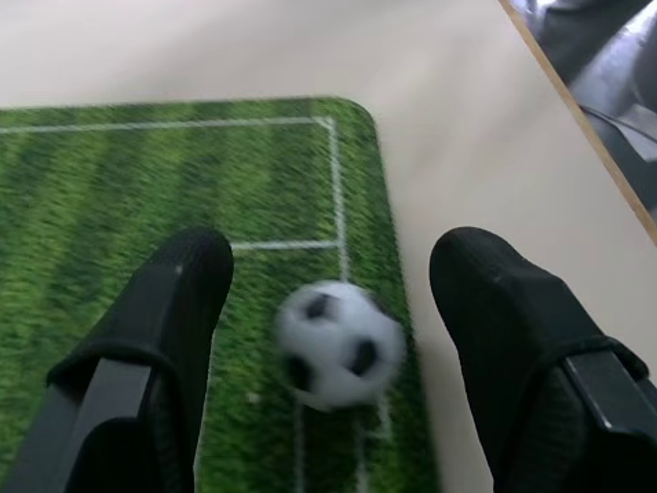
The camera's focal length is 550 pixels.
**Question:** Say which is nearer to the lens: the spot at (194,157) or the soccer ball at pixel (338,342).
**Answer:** the soccer ball at pixel (338,342)

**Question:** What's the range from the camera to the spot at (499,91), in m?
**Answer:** 0.186 m

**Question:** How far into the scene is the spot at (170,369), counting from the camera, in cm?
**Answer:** 6.5 cm

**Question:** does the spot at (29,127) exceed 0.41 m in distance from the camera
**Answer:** no

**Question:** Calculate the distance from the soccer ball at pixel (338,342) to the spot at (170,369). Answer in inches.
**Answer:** 1.5 in

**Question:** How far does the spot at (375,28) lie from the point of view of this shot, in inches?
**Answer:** 8.6 in

